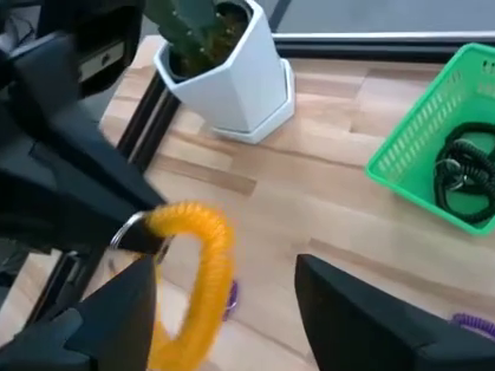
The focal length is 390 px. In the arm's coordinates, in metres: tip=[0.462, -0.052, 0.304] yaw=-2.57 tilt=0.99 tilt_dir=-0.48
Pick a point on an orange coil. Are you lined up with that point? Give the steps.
Orange coil: pixel (197, 284)
Where the gripper would land if lowered straight down: (233, 276)
Error right in the picture ≈ -0.006 m
Error up in the picture ≈ -0.003 m
Picture right, in the arm's axes = (cos(yaw), sin(yaw)) = (cos(-2.57), sin(-2.57)) = (-0.841, -0.541)
Picture up, in the arm's axes = (-sin(yaw), cos(yaw)) = (0.541, -0.841)
Move = error right × picture right + error up × picture up = -0.006 × (-0.841, -0.541) + (-0.003) × (0.541, -0.841) = (0.003, 0.006) m
Target = tip + move = (0.462, -0.052) + (0.003, 0.006) = (0.465, -0.046) m
Distance to move = √(0.003² + 0.006²) = 0.007 m
Lined up (within 0.02 m)? 0.007 < 0.02, so yes
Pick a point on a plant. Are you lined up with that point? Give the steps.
Plant: pixel (227, 59)
Where the gripper would land if lowered straight down: (233, 276)
Error right in the picture ≈ -0.095 m
Error up in the picture ≈ 0.285 m
Picture right, in the arm's axes = (cos(yaw), sin(yaw)) = (cos(-2.57), sin(-2.57)) = (-0.841, -0.541)
Picture up, in the arm's axes = (-sin(yaw), cos(yaw)) = (0.541, -0.841)
Move = error right × picture right + error up × picture up = -0.095 × (-0.841, -0.541) + 0.285 × (0.541, -0.841) = (0.234, -0.188) m
Target = tip + move = (0.462, -0.052) + (0.234, -0.188) = (0.696, -0.240) m
Distance to move = √(0.234² + (-0.188)²) = 0.300 m
Lined up (within 0.02 m)? 0.300 ≥ 0.02, so no
